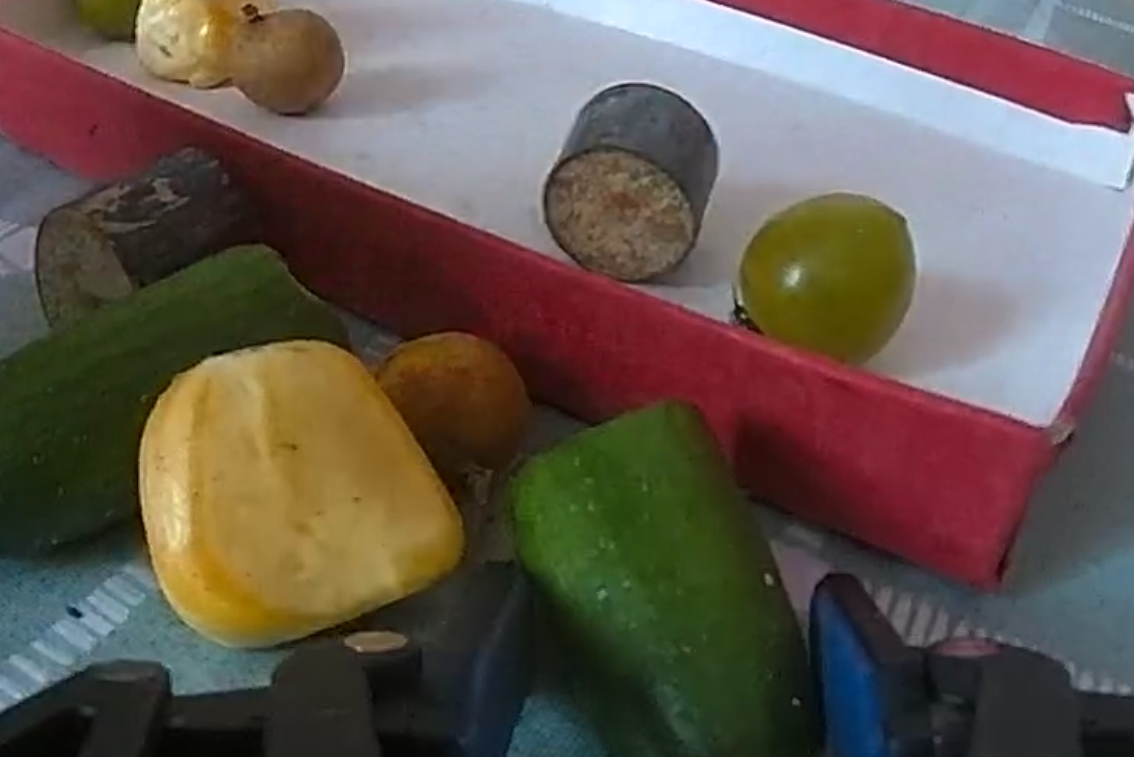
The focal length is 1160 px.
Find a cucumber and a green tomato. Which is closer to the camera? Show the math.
Cucumber: at (30, 460), depth ≈ 15.3 cm
Green tomato: at (825, 279), depth ≈ 21.7 cm
Comparison: 15.3 < 21.7
Closer: cucumber
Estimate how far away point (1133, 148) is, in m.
0.32
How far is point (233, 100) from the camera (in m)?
0.30
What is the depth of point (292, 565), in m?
0.15
